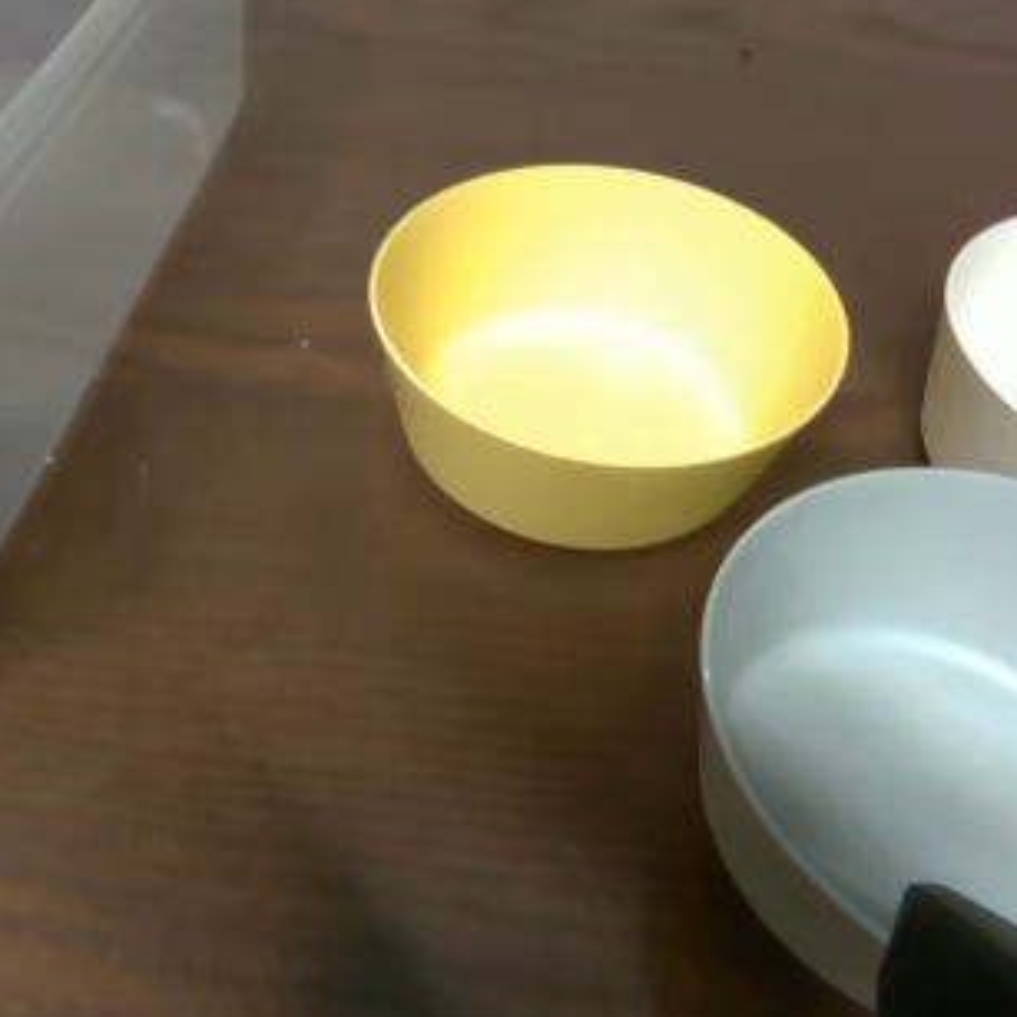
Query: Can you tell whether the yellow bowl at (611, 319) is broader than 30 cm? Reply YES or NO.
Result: NO
